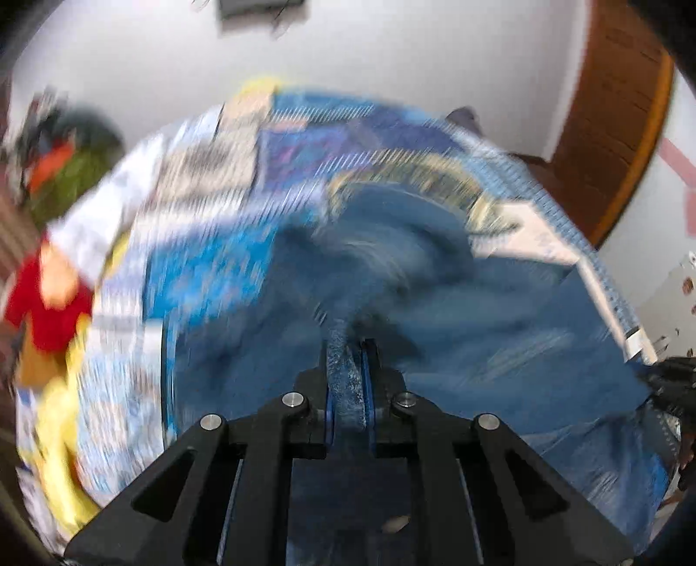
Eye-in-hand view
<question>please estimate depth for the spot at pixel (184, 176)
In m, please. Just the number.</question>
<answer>0.414</answer>
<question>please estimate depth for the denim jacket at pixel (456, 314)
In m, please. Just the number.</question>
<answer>0.238</answer>
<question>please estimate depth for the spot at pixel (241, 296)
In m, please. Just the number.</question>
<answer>0.301</answer>
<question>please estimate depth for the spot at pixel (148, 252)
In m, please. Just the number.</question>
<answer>0.302</answer>
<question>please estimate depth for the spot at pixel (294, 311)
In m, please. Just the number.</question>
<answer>0.264</answer>
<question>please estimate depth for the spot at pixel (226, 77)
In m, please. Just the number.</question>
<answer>0.929</answer>
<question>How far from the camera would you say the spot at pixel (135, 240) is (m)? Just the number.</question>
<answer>0.326</answer>
